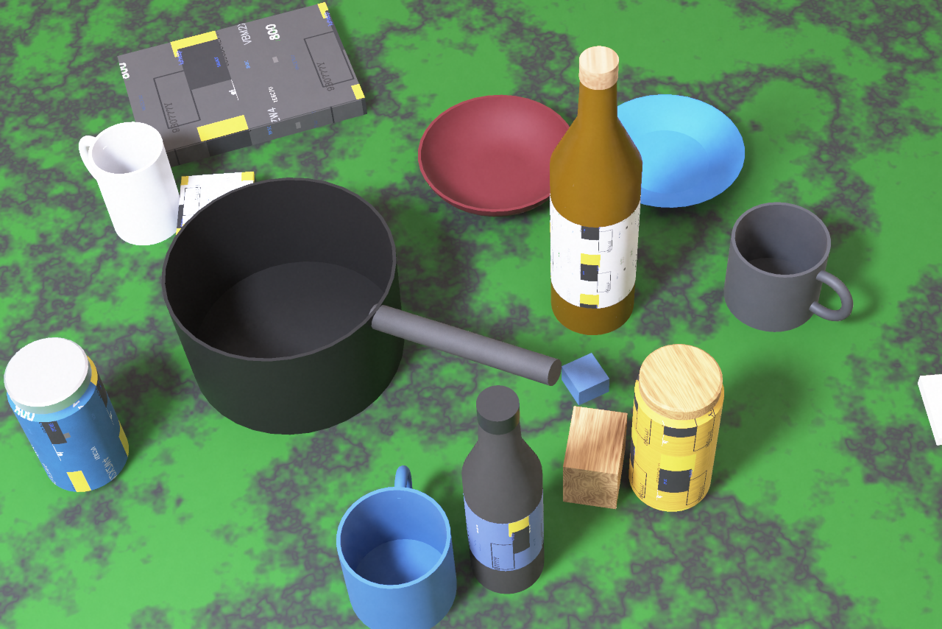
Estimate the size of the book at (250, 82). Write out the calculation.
Real size: about 22.6 cm
Edges: (133, 114), (346, 56)
Apparent size = sqrt((346 - 133)^2 + (114 - 56)^2) = 221 px
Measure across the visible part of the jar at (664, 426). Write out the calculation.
Real size: about 6.6 cm
Edges: (632, 421), (717, 434)
Apparent size = sqrt((717 - 632)^2 + (434 - 421)^2) = 86 px
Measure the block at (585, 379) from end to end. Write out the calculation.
Real size: about 3.7 cm
Edges: (576, 359), (594, 398)
Apparent size = sqrt((594 - 576)^2 + (398 - 359)^2) = 43 px
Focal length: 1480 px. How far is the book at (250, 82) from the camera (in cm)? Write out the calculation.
Depth = focal length * real size / apparent size = 1480 * 22.6 / 221 = 151.3 cm
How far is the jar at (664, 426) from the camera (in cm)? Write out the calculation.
Depth = focal length * real size / apparent size = 1480 * 6.6 / 86 = 113.6 cm
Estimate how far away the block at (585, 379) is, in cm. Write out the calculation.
Depth = focal length * real size / apparent size = 1480 * 3.7 / 43 = 127.3 cm
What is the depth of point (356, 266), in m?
1.384
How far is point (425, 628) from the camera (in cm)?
116.8
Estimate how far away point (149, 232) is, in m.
1.415
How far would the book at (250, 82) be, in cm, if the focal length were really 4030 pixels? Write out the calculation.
Depth = focal length * real size / apparent size = 4030 * 22.6 / 221 = 412.1 cm
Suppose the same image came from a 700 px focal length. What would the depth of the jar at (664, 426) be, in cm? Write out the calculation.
Depth = focal length * real size / apparent size = 700 * 6.6 / 86 = 53.7 cm
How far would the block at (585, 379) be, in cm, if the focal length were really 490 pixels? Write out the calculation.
Depth = focal length * real size / apparent size = 490 * 3.7 / 43 = 42.2 cm
